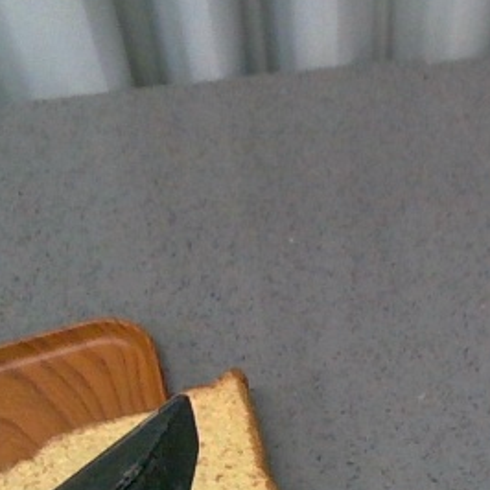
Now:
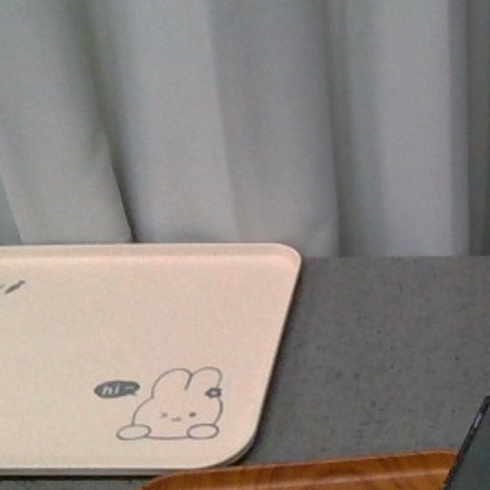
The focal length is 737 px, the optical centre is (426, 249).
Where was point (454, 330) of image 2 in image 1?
[112, 179]
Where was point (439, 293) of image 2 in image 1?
[94, 137]
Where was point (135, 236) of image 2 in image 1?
out of view
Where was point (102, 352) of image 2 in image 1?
out of view
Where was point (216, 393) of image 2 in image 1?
out of view
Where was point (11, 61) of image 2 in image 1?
out of view
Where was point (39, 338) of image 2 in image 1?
out of view
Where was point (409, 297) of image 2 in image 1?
[58, 146]
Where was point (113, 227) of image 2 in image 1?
out of view
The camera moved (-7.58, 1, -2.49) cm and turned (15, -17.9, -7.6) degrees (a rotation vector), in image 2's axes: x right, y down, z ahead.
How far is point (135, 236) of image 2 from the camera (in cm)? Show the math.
Match in image 1: out of view, so can't triangulate
Depth ≈ 69.0 cm
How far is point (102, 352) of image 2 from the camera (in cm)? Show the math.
Match in image 1: out of view, so can't triangulate
Depth ≈ 56.2 cm
